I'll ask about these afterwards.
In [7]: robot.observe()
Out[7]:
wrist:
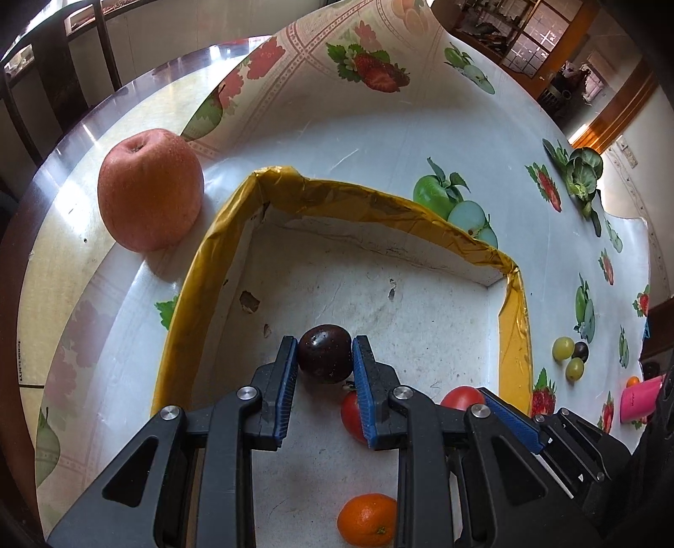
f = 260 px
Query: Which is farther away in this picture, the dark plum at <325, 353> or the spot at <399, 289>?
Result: the spot at <399, 289>
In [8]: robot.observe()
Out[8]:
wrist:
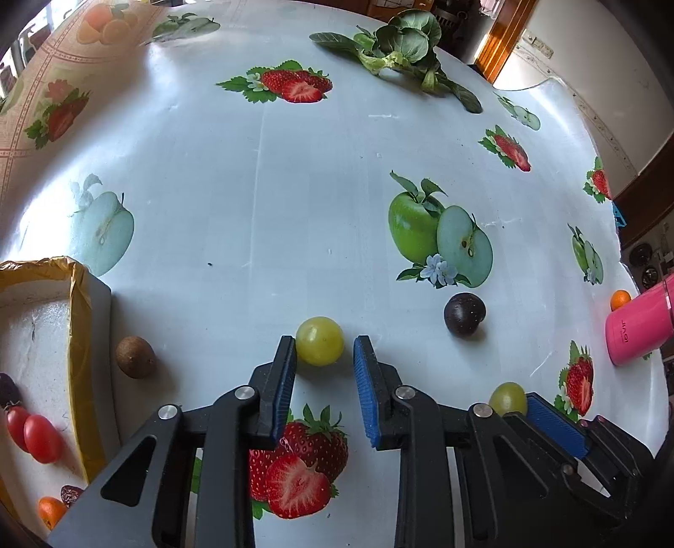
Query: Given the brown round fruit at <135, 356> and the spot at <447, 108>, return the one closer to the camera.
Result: the brown round fruit at <135, 356>
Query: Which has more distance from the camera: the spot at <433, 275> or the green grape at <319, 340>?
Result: the spot at <433, 275>
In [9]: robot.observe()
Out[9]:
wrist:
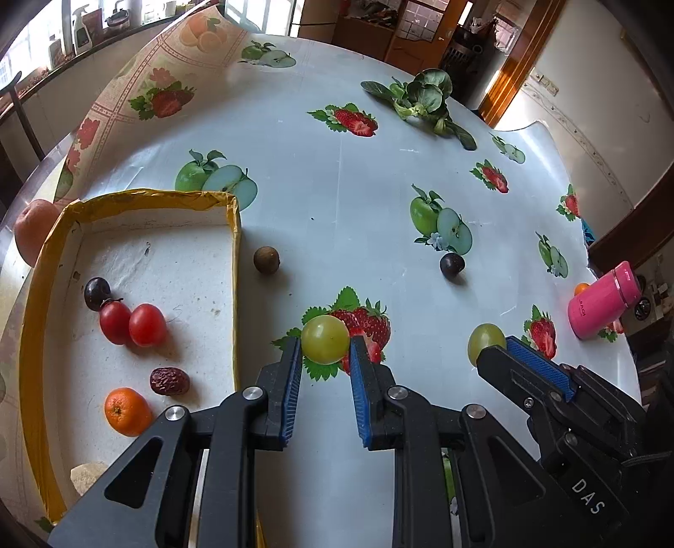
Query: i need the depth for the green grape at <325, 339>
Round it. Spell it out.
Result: eleven centimetres
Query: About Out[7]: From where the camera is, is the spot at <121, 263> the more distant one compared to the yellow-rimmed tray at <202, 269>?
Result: yes
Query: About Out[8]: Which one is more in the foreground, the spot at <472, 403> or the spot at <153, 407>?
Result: the spot at <153, 407>
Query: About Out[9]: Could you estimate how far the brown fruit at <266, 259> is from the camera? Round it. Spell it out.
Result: twenty centimetres
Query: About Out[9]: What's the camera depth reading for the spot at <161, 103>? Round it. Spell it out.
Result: twenty-four centimetres
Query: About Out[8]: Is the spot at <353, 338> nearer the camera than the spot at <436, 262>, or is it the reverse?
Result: the spot at <353, 338>
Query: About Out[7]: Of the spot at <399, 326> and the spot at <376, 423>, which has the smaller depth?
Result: the spot at <376, 423>
